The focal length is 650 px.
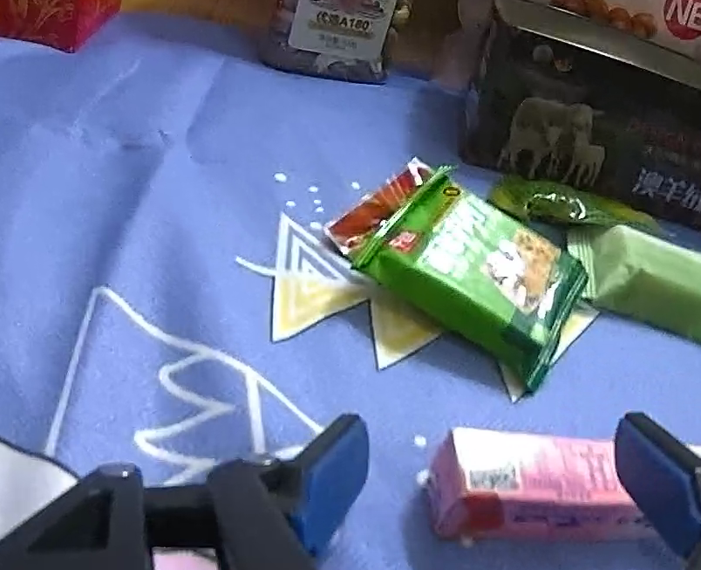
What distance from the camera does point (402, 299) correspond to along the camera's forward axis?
24.3cm

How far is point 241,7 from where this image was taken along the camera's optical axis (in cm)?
47.2

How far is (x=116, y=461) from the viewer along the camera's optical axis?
16.0cm

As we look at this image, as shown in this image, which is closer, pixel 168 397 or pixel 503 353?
pixel 168 397

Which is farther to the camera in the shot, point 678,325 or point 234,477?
point 678,325

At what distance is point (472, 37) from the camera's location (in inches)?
17.93

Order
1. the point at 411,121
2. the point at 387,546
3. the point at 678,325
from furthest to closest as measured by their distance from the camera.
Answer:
the point at 411,121 → the point at 678,325 → the point at 387,546

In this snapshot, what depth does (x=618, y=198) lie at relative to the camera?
0.359 meters

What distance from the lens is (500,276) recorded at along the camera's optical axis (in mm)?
229

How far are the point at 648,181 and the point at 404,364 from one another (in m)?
0.222

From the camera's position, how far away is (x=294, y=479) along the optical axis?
10.2 cm

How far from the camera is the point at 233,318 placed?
211 mm

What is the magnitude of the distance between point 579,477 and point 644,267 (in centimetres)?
13.8

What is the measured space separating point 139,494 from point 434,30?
18.45 inches

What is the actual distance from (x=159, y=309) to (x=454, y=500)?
0.355ft

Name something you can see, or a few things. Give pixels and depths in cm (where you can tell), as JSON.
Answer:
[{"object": "pale green wrapped cake", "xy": [659, 282], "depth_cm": 26.1}, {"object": "green cracker pack", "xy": [475, 278], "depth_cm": 22.4}, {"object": "dark box", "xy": [629, 131], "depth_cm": 33.4}, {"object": "small green sachet", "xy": [550, 204], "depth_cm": 30.1}, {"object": "pink carton", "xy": [529, 497], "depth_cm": 15.2}, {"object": "red sachet", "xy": [376, 209]}]

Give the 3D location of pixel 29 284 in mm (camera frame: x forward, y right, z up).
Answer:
(199, -109, 0)

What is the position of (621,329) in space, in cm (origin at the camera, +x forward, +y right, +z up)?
(25.6, 11.3, -1.9)
